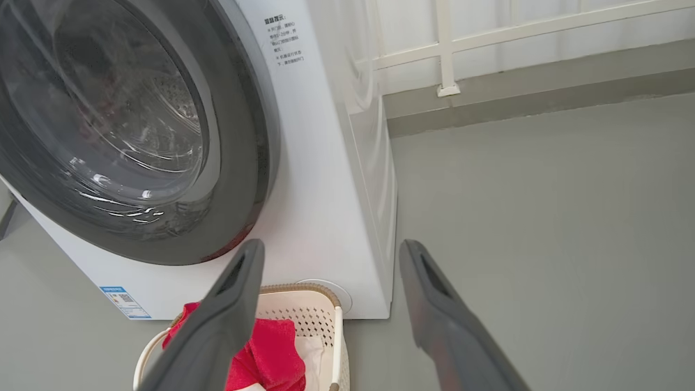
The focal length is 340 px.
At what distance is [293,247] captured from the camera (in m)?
0.55

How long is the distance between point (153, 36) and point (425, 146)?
38.57 inches

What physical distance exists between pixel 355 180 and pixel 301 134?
0.10 m

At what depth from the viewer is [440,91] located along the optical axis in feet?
4.44

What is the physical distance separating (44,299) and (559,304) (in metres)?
1.40

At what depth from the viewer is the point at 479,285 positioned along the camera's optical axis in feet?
2.24

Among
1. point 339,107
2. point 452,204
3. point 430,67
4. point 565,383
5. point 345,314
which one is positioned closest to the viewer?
point 339,107

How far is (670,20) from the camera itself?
1279 mm

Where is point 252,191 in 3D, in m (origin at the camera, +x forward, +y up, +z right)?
(0.436, 0.005, -0.124)

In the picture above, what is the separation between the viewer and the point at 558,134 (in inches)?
43.24

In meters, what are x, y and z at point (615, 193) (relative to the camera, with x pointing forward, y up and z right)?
(0.820, 0.004, 0.613)

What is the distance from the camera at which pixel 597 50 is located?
1.36 meters

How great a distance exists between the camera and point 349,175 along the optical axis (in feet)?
1.52

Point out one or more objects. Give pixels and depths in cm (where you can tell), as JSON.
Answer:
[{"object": "white washing machine", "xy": [321, 173], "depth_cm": 46.6}, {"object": "white railing", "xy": [447, 35], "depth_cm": 128.3}, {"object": "cream basket", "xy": [332, 369]}]

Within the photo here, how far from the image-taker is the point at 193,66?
1.225 feet

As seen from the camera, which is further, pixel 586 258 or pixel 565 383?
pixel 586 258

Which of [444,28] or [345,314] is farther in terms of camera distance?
[444,28]

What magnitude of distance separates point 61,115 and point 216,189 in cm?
29.7
